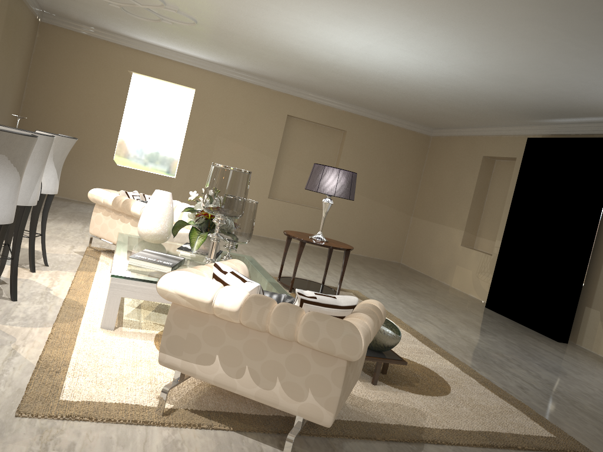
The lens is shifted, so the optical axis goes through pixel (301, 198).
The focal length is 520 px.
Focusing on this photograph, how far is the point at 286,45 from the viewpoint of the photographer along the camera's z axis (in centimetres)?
557

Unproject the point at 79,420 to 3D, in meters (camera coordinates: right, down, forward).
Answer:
(-0.79, 0.79, 1.85)

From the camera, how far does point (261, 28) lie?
16.9 feet

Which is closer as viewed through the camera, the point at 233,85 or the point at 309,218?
the point at 233,85

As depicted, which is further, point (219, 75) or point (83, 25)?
point (219, 75)

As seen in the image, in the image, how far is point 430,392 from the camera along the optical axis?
2.93 m

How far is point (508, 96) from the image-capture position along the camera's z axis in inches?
216

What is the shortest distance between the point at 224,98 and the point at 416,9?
4.54m

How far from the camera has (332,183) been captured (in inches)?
182

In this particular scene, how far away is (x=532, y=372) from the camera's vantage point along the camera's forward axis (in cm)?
392

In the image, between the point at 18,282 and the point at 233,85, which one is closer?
the point at 18,282

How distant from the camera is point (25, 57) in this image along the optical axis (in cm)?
657

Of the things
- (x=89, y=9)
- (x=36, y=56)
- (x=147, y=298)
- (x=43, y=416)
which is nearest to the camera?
(x=43, y=416)

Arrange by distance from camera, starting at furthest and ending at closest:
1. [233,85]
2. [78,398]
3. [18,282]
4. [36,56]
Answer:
[233,85], [36,56], [18,282], [78,398]

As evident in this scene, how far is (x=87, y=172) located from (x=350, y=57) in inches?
163

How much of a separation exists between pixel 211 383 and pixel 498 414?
172cm

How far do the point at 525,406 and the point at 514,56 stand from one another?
264cm

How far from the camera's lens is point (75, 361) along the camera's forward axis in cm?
227

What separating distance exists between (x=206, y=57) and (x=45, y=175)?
14.2 ft

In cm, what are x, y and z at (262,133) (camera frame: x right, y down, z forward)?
(-59, -99, 801)

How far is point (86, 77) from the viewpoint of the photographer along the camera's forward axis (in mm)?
7174

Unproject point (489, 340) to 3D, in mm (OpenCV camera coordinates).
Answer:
(1685, 1276, 4669)

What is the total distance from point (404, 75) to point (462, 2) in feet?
7.53
